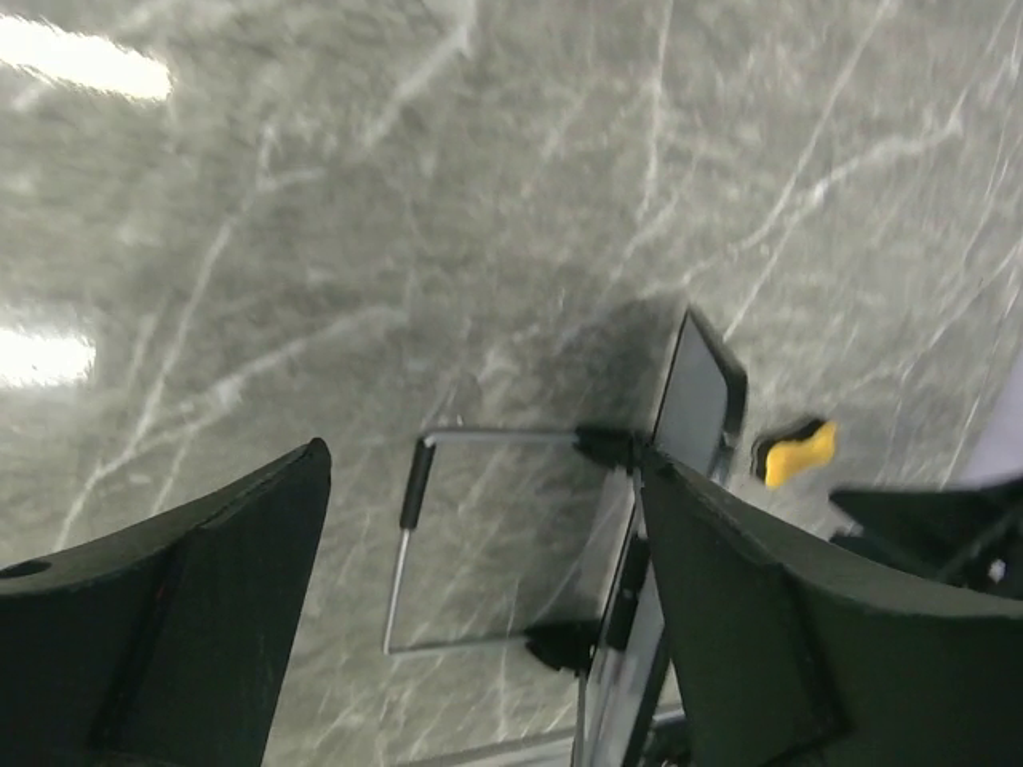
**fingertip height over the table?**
I'd estimate 17.6 centimeters.

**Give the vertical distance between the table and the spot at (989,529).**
Its height is 15.2 centimeters.

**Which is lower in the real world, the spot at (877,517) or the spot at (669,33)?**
The spot at (669,33) is lower.

